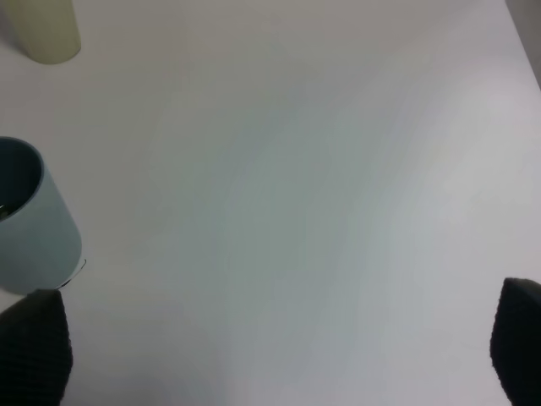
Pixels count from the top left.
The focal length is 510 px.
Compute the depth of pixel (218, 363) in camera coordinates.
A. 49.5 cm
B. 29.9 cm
B
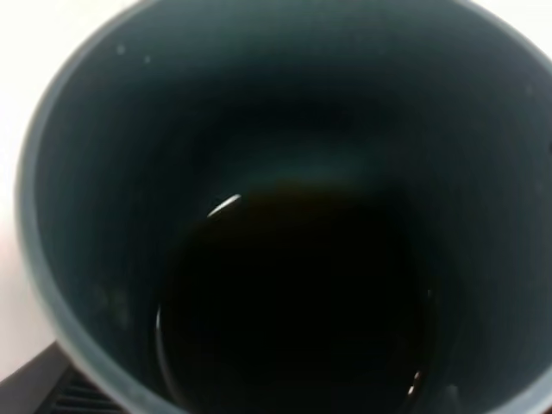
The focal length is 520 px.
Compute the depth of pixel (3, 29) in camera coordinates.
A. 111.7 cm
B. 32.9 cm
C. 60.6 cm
B
